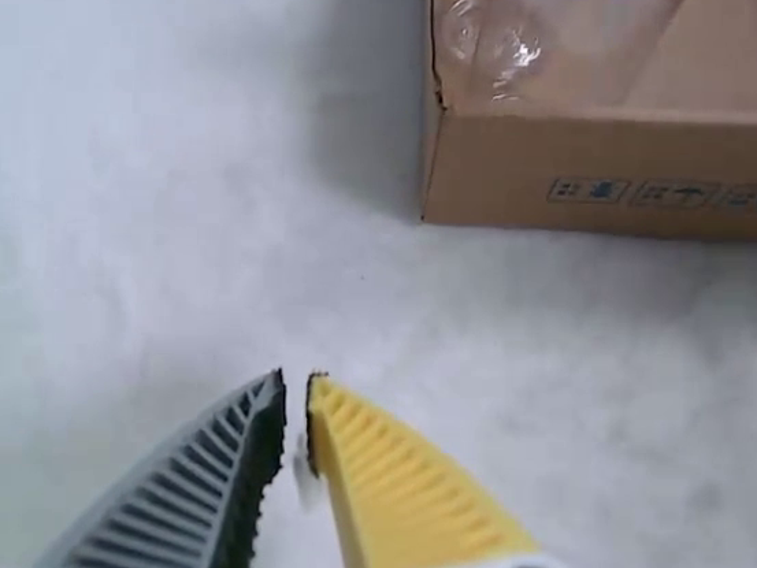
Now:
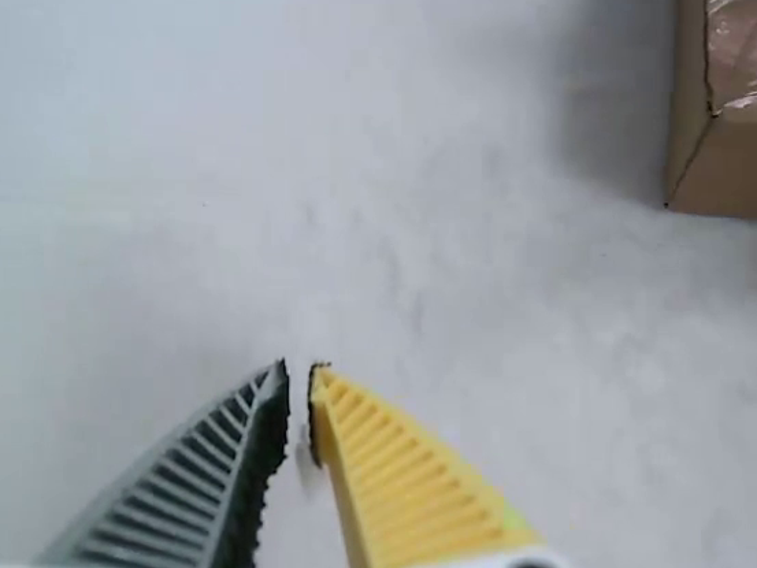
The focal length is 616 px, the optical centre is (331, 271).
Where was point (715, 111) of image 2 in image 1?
[445, 103]
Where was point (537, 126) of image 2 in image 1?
[288, 134]
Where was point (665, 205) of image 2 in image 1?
[422, 218]
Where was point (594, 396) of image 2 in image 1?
hidden
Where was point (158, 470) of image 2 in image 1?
on the gripper
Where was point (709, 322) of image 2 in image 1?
[469, 338]
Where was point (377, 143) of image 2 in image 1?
[109, 156]
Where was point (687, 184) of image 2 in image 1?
[435, 189]
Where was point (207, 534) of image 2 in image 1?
on the gripper
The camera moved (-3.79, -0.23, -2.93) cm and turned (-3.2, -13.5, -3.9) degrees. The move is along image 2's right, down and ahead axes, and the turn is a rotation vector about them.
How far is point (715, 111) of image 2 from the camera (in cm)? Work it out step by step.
Match in image 1: (445, 103)
Lens distortion: small
Corrected for the turn = (445, 103) rotated by (3.2, 13.5, 3.9) degrees = (623, 65)
Disparity in x = 623 - 715 = -92 px
Pixels from centre = 623 - 331 = 292 px
Depth = (focal length * move right - pixels from centre * move ahead) / disparity = (616 * (-3.79) - 292 * (-2.93)) / (-92) = (-2334.64 - (-855.56)) / (-92) = -1479.08 / (-92) = 16.1 cm
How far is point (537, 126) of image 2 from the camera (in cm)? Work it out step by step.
Match in image 1: (288, 134)
Lens distortion: small
Corrected for the turn = (288, 134) rotated by (3.2, 13.5, 3.9) degrees = (445, 98)
Disparity in x = 445 - 537 = -92 px
Pixels from centre = 445 - 331 = 114 px
Depth = (focal length * move right - pixels from centre * move ahead) / disparity = (616 * (-3.79) - 114 * (-2.93)) / (-92) = (-2334.64 - (-334.02)) / (-92) = -2000.62 / (-92) = 21.7 cm
